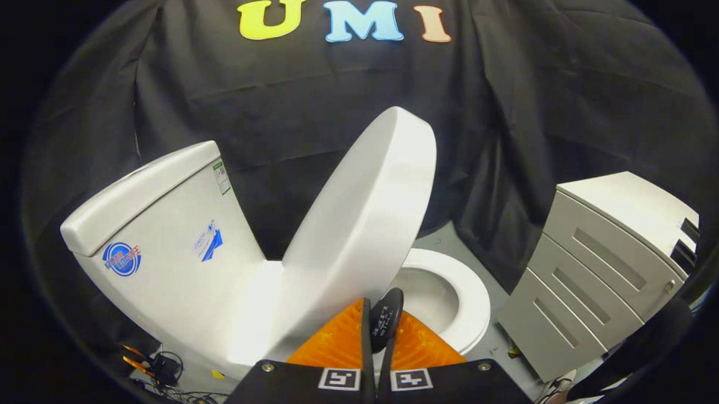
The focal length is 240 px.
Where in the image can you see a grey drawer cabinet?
(596, 262)

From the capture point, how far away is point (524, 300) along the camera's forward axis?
47.2 cm

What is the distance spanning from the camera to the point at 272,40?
77.2cm

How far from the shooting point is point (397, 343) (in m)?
0.092

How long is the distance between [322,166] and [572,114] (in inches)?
42.09

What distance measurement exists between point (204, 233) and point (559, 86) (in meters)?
1.197

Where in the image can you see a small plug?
(160, 369)

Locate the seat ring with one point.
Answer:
(473, 298)

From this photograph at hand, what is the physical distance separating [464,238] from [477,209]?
187mm

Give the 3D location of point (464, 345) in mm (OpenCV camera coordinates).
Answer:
(145, 237, 265)

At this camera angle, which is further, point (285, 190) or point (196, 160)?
point (285, 190)

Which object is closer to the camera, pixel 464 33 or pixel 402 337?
pixel 402 337

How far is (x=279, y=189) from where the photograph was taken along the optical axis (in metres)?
1.012

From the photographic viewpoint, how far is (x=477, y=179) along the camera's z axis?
1.111 m

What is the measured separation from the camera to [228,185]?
0.399 metres

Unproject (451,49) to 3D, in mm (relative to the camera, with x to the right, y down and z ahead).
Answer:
(435, -880, 916)

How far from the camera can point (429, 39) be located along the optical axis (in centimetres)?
88.3

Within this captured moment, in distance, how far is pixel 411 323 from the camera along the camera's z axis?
0.110 metres

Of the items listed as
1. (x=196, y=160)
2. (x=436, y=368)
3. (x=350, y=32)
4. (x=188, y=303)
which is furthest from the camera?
(x=350, y=32)

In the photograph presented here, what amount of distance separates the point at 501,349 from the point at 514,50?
1367mm
